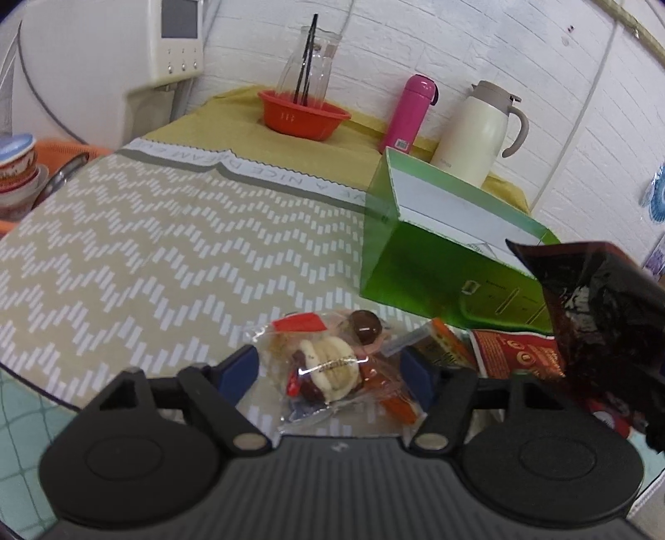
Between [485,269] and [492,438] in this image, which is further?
[485,269]

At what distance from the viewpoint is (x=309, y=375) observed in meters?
0.135

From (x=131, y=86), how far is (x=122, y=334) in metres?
0.475

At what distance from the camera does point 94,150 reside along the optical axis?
1.293 ft

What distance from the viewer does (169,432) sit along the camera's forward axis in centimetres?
5.5

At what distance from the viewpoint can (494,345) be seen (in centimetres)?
18.7

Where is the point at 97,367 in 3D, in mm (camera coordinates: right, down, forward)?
(-124, 46, 115)

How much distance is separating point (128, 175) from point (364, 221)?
0.258 metres

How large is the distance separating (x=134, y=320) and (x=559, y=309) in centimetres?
21.8

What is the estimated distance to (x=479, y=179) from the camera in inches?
24.29

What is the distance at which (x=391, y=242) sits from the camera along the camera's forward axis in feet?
0.656

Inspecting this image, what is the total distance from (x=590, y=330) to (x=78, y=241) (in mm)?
314

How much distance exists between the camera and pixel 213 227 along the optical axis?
233mm

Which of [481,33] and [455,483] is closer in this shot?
[455,483]

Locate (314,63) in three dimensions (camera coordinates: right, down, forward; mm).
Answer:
(-52, -378, 454)

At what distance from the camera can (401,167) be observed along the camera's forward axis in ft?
1.200

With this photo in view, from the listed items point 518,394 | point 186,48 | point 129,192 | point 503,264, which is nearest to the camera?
point 518,394

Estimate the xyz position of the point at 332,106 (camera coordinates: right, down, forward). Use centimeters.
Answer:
(-2.3, -35.9, 58.7)

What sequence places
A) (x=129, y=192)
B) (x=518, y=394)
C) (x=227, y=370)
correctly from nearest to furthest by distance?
(x=518, y=394)
(x=227, y=370)
(x=129, y=192)

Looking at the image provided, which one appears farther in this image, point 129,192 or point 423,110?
point 423,110

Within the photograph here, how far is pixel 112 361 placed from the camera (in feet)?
0.400

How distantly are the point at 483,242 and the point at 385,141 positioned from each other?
1.097 feet

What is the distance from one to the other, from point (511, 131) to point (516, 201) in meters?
0.190
